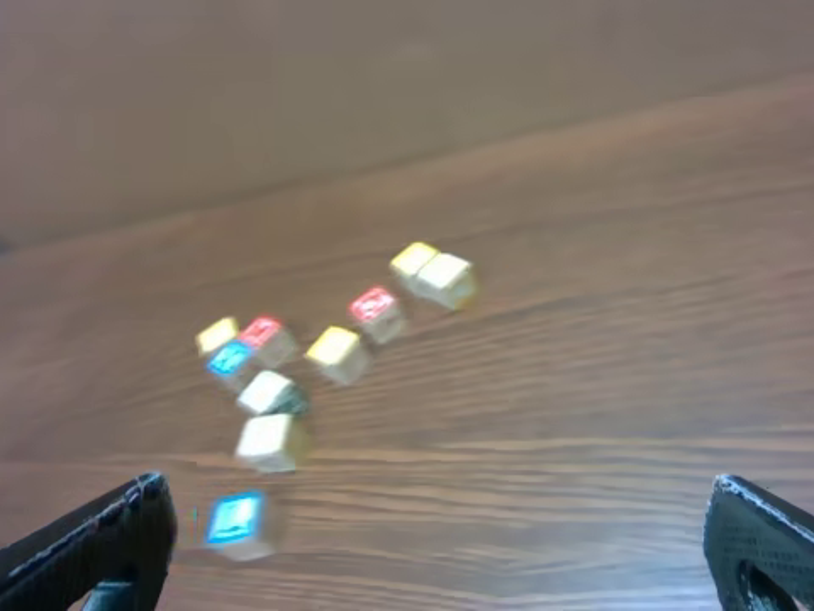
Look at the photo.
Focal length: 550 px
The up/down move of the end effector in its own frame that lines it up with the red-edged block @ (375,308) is 117 millimetres down.
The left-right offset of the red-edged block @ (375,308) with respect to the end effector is 51 millimetres left.
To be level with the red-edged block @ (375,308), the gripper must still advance 330 millimetres.
